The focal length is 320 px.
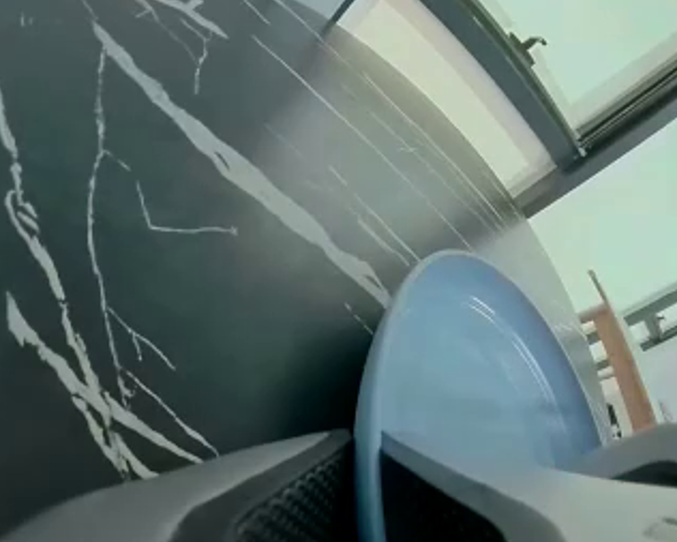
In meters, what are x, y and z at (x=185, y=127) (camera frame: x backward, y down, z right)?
(-0.141, -0.069, -0.074)

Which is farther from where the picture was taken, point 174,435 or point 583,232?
point 583,232

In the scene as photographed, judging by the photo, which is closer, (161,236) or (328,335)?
(161,236)

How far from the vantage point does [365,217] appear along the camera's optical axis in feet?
0.654

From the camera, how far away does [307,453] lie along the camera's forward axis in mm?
90

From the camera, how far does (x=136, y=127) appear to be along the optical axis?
12.2 centimetres

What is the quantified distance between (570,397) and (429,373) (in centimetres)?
14.6

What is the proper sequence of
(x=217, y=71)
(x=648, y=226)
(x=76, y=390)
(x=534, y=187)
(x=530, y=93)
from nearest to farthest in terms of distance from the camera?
(x=76, y=390)
(x=217, y=71)
(x=530, y=93)
(x=534, y=187)
(x=648, y=226)

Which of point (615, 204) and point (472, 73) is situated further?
point (615, 204)

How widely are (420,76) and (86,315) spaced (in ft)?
3.191

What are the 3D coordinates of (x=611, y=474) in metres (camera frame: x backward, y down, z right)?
(-0.114, 0.102, 0.135)

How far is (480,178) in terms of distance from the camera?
1.605 ft

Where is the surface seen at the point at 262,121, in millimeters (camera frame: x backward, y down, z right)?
(-183, -90, -46)

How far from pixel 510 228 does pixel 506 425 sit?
368 millimetres

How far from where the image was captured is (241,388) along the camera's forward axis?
100 millimetres

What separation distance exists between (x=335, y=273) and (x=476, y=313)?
0.312ft

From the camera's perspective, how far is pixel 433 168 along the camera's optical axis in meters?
0.344

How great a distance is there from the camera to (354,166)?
0.225 m

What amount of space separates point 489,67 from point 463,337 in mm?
882

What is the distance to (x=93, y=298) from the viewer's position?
84mm

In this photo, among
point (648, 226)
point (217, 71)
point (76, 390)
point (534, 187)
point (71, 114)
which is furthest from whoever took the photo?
point (648, 226)

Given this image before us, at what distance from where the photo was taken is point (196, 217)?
0.399ft

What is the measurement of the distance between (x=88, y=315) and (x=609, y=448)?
0.230 metres
